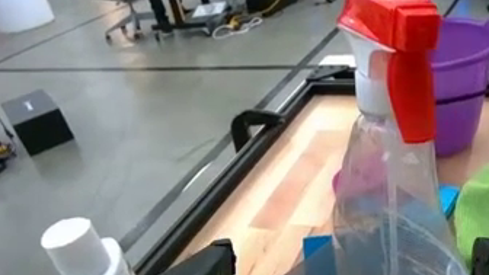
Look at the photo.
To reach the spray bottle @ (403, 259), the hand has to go right.
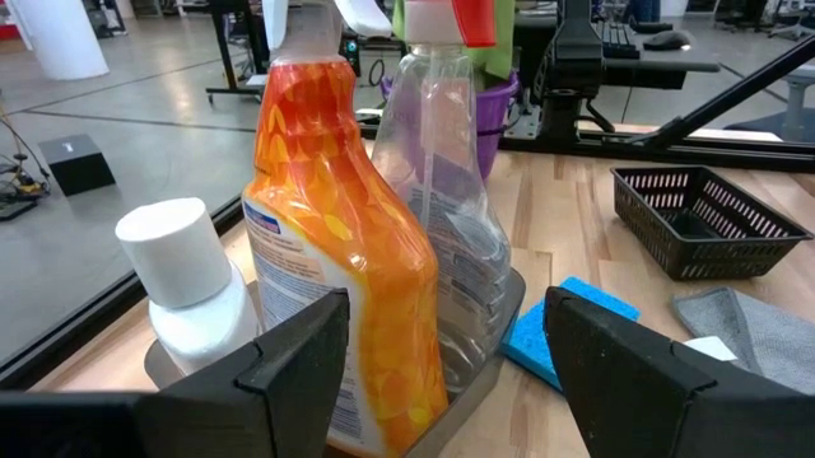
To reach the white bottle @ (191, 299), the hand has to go left.
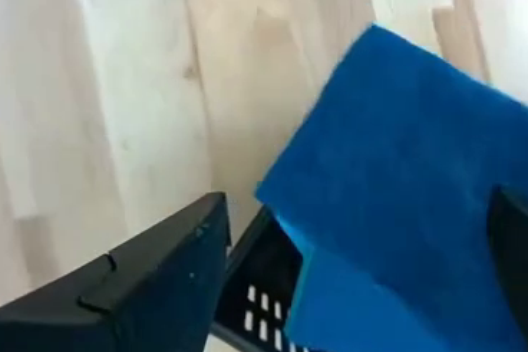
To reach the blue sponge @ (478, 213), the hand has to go right.
